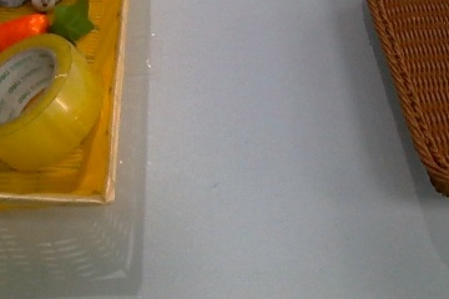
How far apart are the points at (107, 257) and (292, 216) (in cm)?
16.2
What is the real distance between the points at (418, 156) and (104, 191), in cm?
24.6
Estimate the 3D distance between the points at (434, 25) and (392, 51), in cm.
12.8
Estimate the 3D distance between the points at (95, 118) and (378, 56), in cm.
26.6
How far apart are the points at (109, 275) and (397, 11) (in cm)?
41.4
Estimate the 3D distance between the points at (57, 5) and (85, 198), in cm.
24.1
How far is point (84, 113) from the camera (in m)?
0.414
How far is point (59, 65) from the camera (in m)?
0.405
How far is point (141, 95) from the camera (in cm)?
52.7
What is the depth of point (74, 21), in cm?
52.5
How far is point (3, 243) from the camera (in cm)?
40.9
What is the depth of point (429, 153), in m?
0.382
